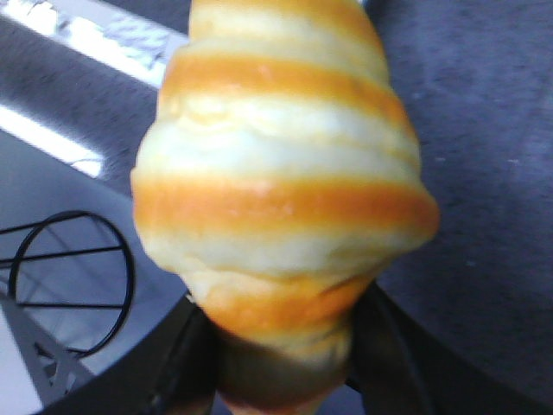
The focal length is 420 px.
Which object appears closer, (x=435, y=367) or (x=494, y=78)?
(x=435, y=367)

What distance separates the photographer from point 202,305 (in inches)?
3.70

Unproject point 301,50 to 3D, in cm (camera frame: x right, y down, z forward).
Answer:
(0.5, -2.9, 8.3)

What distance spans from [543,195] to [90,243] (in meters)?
1.217

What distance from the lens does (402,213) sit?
0.084m

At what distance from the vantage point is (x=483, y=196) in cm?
23.9

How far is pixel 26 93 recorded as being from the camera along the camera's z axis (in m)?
0.362

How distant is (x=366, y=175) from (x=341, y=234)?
0.012 m

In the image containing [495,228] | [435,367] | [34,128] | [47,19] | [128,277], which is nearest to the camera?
[435,367]

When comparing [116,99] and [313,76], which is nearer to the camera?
[313,76]

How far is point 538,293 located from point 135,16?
0.983 ft

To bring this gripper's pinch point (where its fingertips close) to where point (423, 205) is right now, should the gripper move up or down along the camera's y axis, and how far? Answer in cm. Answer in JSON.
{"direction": "up", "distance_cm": 3.0}

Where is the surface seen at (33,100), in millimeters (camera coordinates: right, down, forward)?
(-201, -81, 359)

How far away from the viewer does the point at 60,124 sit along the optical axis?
34.5 centimetres

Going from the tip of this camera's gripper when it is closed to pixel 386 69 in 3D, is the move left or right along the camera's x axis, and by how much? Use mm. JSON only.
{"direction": "right", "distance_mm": 23}

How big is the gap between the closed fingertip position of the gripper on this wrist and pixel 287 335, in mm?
29

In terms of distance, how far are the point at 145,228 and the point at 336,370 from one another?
0.053 meters

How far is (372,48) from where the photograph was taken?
0.096 m

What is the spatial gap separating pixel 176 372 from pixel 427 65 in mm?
243

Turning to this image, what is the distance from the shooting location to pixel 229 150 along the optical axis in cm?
7.8

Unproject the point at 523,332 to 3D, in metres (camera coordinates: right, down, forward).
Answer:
(0.129, 0.070, 0.222)

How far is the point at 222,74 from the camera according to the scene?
81 millimetres

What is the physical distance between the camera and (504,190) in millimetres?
236

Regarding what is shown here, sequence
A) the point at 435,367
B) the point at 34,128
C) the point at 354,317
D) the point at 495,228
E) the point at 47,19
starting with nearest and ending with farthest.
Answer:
the point at 435,367
the point at 354,317
the point at 495,228
the point at 47,19
the point at 34,128

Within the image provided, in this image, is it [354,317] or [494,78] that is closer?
[354,317]

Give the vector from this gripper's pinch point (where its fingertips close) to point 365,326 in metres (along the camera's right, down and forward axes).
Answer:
(0.018, -0.003, -0.020)
